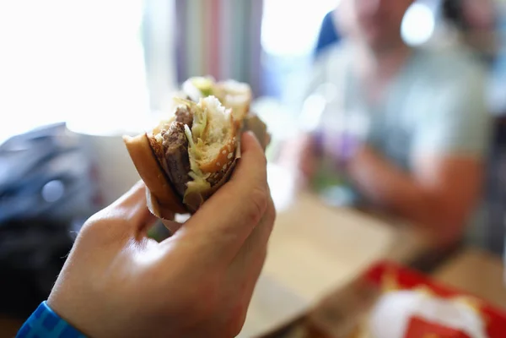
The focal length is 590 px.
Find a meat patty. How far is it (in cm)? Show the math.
Pixel: (177, 156)
Endpoints: (174, 122), (181, 196)
Span in pixels = sqrt((181 - 174)^2 + (196 - 122)^2) = 74 px
Physical span ≈ 4.7 cm
Depth = focal length * physical span / span in pixels = 590 * 4.7 / 74 = 37.5 cm
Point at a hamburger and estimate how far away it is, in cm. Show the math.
Pixel: (194, 144)
Endpoints: (148, 205), (243, 84)
Span in pixels = sqrt((243 - 148)^2 + (205 - 84)^2) = 154 px
Physical span ≈ 9.9 cm
Depth = focal length * physical span / span in pixels = 590 * 9.9 / 154 = 37.9 cm
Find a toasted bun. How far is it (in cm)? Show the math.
Pixel: (153, 175)
Endpoints: (133, 137), (174, 212)
Span in pixels = sqrt((174 - 133)^2 + (212 - 137)^2) = 85 px
Physical span ≈ 5.4 cm
Depth = focal length * physical span / span in pixels = 590 * 5.4 / 85 = 37.5 cm
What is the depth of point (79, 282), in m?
0.335
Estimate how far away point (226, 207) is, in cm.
34.8
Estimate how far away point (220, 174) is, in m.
0.373
